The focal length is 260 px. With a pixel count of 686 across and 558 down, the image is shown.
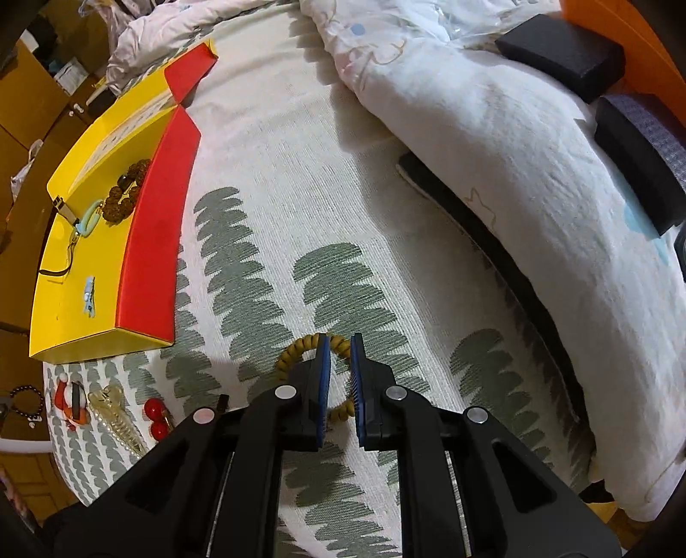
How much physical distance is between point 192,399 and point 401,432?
0.165 m

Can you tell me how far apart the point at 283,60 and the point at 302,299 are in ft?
1.123

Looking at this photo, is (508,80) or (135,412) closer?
(508,80)

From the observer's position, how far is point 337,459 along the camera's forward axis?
0.446ft

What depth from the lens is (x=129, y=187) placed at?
26.4 cm

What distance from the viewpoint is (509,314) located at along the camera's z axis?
15.8 cm

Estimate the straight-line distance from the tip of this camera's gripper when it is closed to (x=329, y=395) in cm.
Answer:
4.2

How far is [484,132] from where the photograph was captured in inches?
4.22

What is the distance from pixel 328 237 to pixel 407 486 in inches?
6.37

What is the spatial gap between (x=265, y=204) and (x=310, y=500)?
222 millimetres

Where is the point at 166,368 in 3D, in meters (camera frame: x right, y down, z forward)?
(-0.135, 0.073, 0.168)

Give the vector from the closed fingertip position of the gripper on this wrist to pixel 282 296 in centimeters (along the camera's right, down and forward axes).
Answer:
(-3.9, -2.3, 4.4)

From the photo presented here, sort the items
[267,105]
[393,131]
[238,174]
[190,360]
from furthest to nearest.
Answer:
[267,105] → [238,174] → [393,131] → [190,360]

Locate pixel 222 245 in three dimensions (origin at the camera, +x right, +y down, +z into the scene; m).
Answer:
(-0.091, -0.024, 0.192)

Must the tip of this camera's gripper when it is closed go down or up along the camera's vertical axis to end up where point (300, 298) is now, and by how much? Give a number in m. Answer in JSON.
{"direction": "up", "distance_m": 0.021}

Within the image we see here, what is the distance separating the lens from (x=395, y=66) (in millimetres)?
156

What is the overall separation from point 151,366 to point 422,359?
0.209 m

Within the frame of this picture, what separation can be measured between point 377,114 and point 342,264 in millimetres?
133

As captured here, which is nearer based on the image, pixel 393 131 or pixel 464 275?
pixel 464 275

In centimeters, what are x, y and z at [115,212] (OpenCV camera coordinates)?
(-26.3, -7.5, 22.4)

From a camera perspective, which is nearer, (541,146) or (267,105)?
(541,146)

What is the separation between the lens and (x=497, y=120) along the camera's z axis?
3.99 inches

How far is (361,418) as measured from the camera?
0.072 metres

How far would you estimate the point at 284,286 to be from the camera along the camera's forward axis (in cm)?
17.5

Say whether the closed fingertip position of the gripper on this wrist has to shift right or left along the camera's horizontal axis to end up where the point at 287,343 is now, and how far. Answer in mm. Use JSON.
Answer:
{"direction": "left", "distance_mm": 34}

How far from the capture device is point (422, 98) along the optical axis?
13.6cm

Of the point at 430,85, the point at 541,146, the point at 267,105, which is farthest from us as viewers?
the point at 267,105
